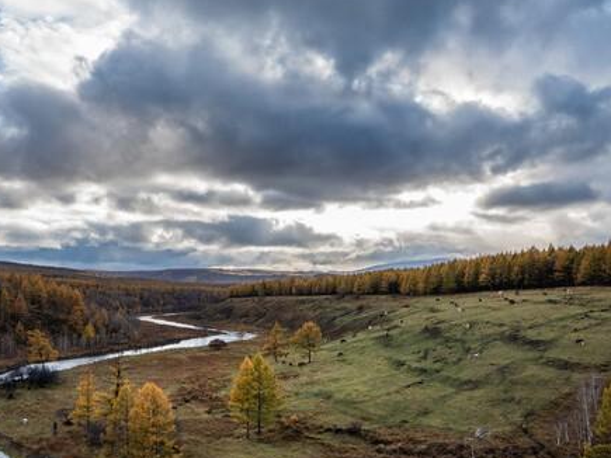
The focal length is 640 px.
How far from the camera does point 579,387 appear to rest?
8484 cm

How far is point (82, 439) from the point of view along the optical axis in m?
80.9

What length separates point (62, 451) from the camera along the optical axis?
7660 cm

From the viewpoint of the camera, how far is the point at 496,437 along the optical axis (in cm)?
7709

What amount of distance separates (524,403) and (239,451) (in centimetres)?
3582

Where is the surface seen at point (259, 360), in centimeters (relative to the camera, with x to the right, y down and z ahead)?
(-605, 1543, 8354)

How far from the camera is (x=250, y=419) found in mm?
83686

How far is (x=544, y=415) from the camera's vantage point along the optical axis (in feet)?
267

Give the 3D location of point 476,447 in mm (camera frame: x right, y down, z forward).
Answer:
(18294, 22560, 74503)

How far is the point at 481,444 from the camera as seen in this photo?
75.3 metres

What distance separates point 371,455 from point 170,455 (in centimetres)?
2157

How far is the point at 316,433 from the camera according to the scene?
8270 centimetres

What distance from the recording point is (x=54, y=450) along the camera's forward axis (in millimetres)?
77135

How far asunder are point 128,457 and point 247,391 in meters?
18.9

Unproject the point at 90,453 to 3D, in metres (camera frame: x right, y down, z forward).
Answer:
(-24.12, 23.90, 75.27)
